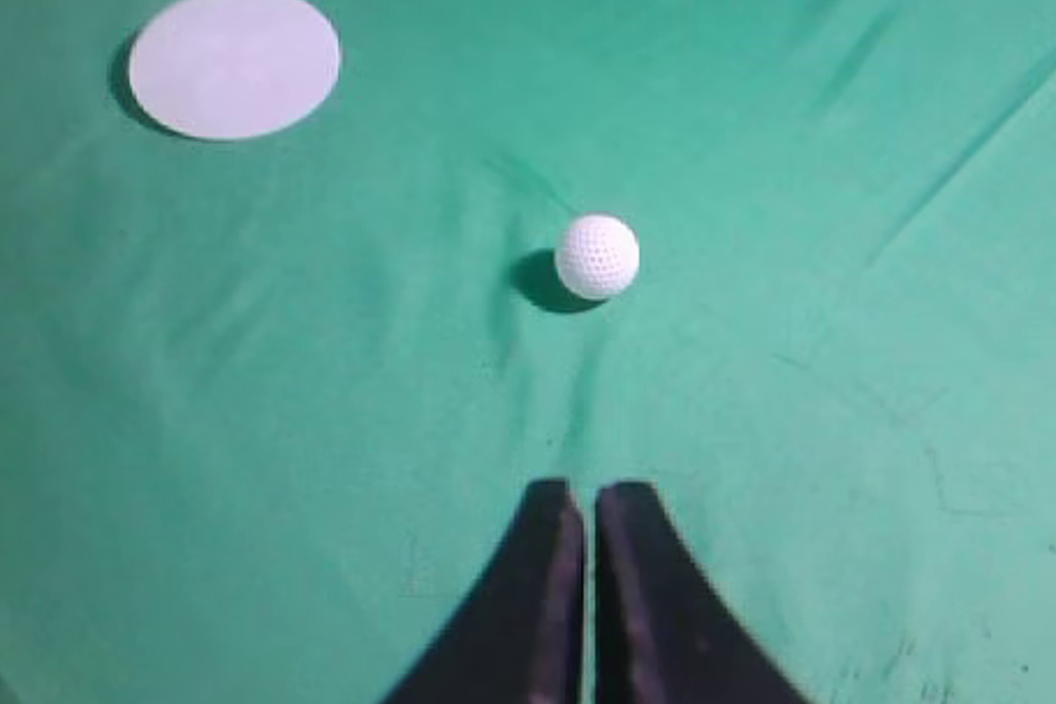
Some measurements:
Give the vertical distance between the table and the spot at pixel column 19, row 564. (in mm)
Its height is 0 millimeters.
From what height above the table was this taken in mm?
It's 421 millimeters up.
